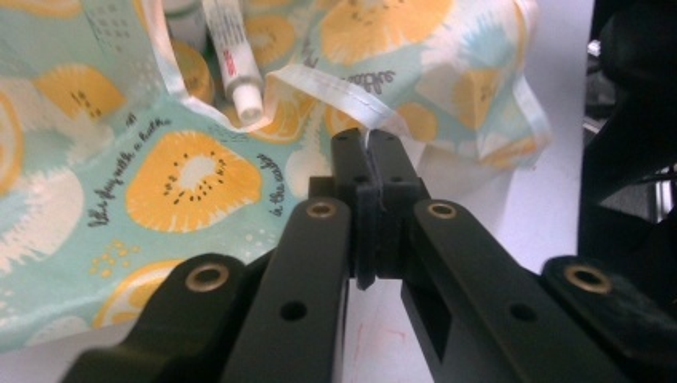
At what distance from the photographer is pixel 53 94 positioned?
0.503 feet

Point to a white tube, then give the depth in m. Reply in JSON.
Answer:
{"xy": [230, 55], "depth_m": 0.185}

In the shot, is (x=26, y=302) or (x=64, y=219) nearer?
(x=26, y=302)

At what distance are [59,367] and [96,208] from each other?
2.54 inches

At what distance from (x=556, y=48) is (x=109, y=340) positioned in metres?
0.383

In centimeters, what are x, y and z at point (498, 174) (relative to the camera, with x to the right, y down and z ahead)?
(10.8, -1.1, 23.2)

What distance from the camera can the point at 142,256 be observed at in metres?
0.147

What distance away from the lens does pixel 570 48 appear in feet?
1.021

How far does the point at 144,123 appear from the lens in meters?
0.175

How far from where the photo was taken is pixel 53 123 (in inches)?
6.18

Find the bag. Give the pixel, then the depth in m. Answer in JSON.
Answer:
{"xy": [192, 181], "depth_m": 0.170}

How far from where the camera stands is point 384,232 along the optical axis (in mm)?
94

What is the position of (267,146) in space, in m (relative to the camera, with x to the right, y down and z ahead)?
(-0.037, -0.024, 0.181)

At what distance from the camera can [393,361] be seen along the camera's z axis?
168 mm

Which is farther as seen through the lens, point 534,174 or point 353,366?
point 534,174

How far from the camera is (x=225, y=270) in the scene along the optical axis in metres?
0.065

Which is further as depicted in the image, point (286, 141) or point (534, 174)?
point (534, 174)

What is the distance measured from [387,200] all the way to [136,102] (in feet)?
0.486

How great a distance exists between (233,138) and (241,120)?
0.010 m
